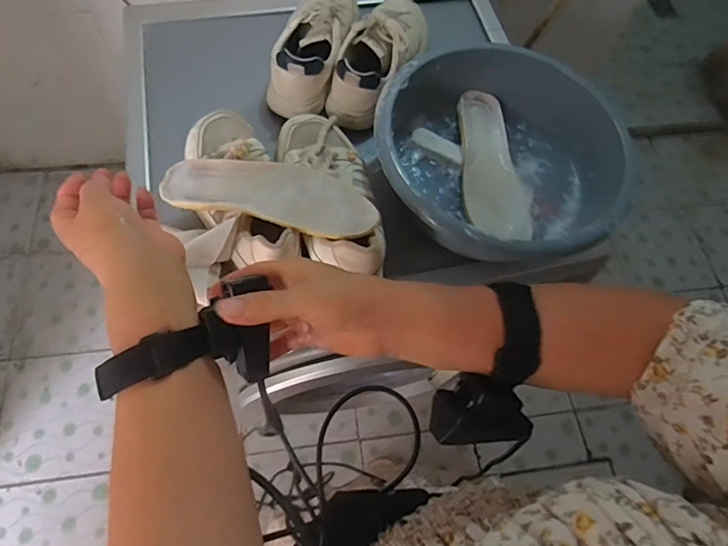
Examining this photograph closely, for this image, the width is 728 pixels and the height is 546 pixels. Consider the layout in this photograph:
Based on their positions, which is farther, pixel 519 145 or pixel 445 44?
pixel 445 44

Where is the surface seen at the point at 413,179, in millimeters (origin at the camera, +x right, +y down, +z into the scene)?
(64, -122, 633)

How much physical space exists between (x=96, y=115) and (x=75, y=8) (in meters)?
0.346

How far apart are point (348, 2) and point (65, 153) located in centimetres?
117.6

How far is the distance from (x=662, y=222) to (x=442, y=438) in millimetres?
1702

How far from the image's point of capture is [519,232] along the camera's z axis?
0.612 m

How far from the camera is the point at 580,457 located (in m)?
1.392

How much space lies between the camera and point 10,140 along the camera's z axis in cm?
140.3

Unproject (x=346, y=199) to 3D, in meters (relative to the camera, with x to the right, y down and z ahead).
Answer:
(-0.019, -0.084, 0.546)

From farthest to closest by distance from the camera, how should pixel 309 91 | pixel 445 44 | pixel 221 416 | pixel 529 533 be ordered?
1. pixel 445 44
2. pixel 309 91
3. pixel 221 416
4. pixel 529 533

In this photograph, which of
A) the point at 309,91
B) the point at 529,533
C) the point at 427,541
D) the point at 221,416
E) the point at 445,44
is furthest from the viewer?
the point at 445,44

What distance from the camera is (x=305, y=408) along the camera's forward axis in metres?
0.996

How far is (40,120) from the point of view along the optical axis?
1363 millimetres

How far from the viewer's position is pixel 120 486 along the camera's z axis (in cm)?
29.3

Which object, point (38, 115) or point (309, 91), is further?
point (38, 115)

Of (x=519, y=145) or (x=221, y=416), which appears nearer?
(x=221, y=416)

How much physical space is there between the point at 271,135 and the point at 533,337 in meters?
0.481

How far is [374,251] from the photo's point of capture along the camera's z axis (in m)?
0.504

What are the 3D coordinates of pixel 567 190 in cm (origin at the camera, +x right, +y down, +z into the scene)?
(26.8, -11.1, 65.2)

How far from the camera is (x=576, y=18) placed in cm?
144.1

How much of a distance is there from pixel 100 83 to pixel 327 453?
1.165m

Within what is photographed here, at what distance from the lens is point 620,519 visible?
0.277 m

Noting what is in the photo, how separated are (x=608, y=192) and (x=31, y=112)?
4.838 ft
